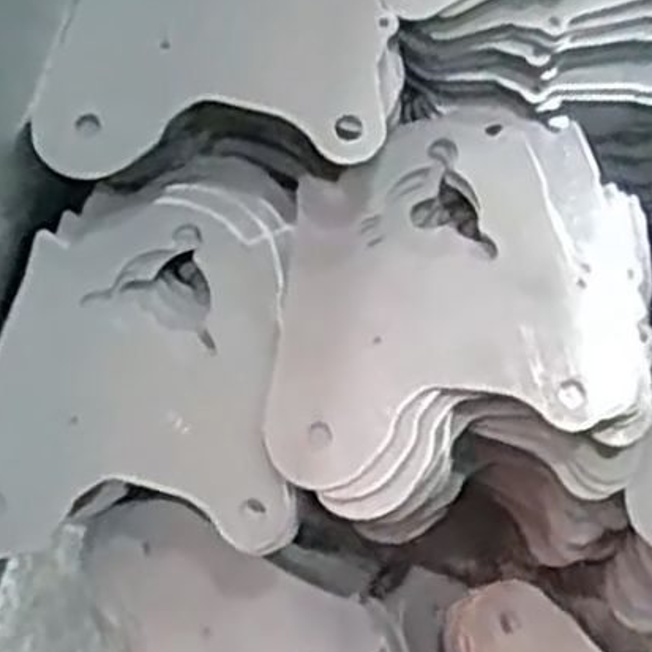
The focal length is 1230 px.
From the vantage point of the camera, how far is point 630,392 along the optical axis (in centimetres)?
49.1

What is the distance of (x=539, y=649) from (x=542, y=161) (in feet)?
0.828

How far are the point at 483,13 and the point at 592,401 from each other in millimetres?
164

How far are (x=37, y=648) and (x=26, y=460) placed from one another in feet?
0.753

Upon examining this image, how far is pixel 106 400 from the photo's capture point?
501 mm

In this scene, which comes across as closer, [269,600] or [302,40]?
[302,40]

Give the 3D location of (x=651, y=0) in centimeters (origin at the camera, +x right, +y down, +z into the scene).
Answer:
(13.5, -13.5, 49.9)

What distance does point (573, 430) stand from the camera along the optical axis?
0.484m

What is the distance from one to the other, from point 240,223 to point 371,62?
87mm

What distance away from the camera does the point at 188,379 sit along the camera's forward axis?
50.1 centimetres

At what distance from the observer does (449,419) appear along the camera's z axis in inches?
19.50

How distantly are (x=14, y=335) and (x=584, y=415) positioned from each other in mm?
230

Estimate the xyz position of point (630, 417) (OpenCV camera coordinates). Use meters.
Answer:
(0.122, 0.036, 0.491)

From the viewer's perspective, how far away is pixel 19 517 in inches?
19.17

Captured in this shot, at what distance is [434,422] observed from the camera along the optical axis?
48.9 cm

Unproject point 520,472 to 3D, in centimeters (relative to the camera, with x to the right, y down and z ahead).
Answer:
(8.7, 6.5, 55.4)

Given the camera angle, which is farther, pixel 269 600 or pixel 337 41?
pixel 269 600

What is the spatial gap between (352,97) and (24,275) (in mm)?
154

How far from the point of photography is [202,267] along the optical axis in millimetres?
509

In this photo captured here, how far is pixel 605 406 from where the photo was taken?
48.6 centimetres
